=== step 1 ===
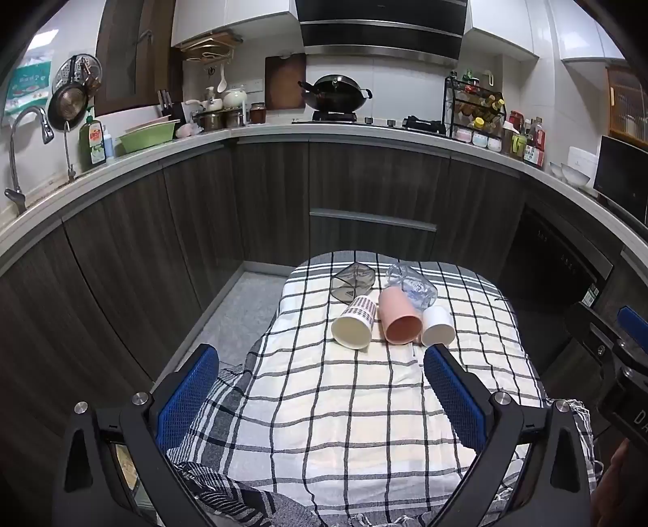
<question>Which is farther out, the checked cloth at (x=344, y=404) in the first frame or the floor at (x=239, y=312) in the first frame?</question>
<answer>the floor</answer>
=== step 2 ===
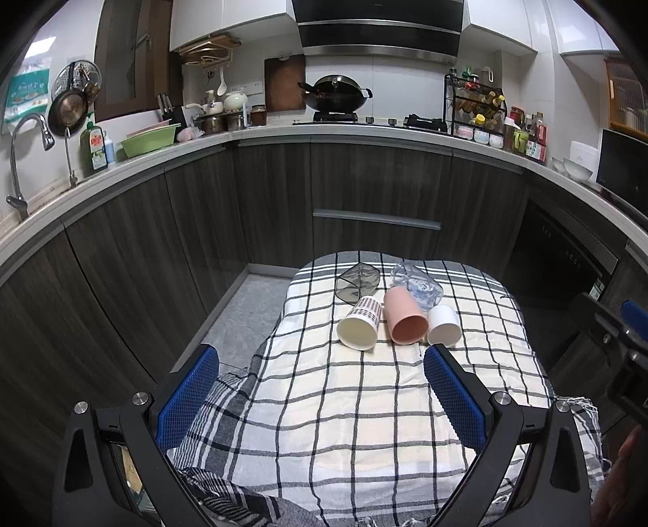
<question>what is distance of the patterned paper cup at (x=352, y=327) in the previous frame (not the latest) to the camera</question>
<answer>42.0 centimeters</answer>
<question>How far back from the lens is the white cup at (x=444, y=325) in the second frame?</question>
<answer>39.8 centimeters</answer>
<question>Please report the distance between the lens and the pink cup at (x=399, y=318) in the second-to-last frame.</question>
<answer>41.5 centimeters</answer>
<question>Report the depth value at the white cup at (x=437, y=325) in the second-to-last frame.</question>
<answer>40.6 centimeters</answer>
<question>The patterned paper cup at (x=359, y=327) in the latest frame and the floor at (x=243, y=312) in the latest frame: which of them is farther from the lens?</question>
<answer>the floor</answer>
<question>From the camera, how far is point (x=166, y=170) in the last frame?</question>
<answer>66.1 centimeters</answer>
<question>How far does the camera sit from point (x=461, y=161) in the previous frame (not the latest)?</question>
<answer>83.5 centimeters</answer>
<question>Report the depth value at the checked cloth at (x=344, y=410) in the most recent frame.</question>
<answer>33.8 centimeters</answer>
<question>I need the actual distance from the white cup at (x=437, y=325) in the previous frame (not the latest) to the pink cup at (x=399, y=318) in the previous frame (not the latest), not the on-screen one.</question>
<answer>7.4 centimeters</answer>
